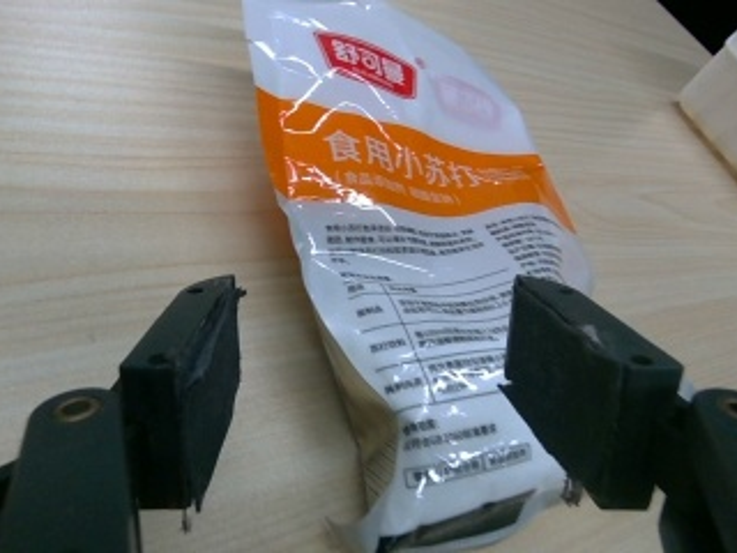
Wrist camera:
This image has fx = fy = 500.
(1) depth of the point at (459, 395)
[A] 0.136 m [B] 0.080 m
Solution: [A]
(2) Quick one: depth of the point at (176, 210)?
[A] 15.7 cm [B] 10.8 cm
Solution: [A]
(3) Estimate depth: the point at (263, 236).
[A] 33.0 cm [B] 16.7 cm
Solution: [B]
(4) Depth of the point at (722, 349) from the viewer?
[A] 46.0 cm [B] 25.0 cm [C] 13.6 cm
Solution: [B]
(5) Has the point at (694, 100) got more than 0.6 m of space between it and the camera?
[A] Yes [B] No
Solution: [B]
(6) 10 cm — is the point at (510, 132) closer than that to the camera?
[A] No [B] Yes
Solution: [A]
